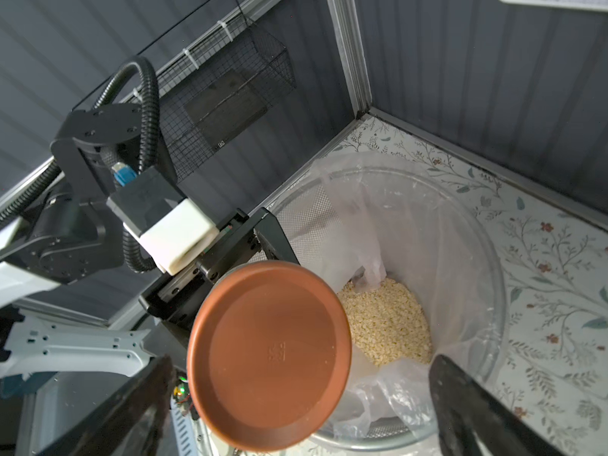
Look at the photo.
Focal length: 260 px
Operator: What's the z-distance of the point at (306, 362) from the camera? Measure in inches.
Robot: 4.9
Operator: For this image, determine the depth of the point at (496, 286). Measure in inches.
Robot: 8.1
Operator: Is the point at (241, 224) further away from the camera than the point at (549, 433)?
Robot: nope
Operator: distance camera the point at (569, 207)
Measure in inches.
Robot: 18.1
